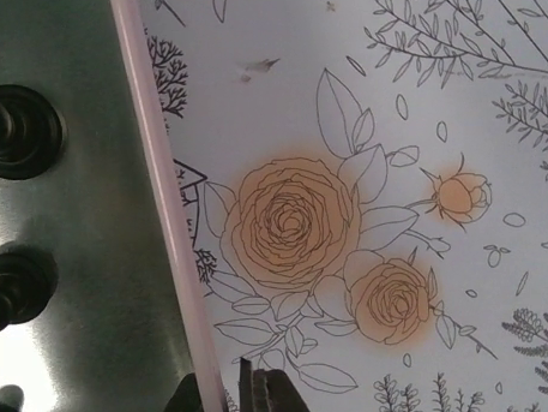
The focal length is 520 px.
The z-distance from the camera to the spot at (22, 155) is 0.110 m.
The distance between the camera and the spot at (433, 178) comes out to 0.162 m.
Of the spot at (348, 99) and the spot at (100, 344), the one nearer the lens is the spot at (100, 344).
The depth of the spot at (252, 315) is 0.148 m.
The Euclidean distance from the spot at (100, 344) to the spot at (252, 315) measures 0.044 m.
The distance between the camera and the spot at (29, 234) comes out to 0.119 m.
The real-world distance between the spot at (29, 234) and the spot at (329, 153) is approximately 0.084 m.
